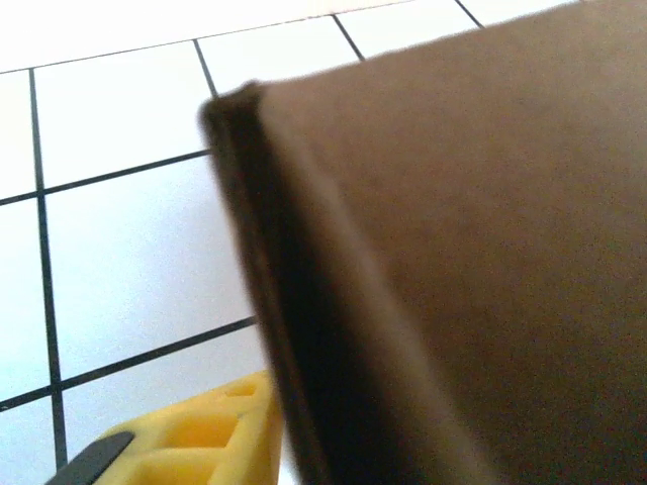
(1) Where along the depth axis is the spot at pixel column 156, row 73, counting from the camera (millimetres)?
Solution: Roughly 246 millimetres from the viewpoint.
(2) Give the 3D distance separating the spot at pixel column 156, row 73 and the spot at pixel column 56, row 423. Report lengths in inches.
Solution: approx 7.8 inches
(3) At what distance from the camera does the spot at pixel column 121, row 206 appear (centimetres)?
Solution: 19.9 centimetres from the camera.
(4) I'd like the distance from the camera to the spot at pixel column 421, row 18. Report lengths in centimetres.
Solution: Its depth is about 29.0 centimetres.
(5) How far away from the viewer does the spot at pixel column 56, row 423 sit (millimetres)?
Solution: It's roughly 151 millimetres from the lens.
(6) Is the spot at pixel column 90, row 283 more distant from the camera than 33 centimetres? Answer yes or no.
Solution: No
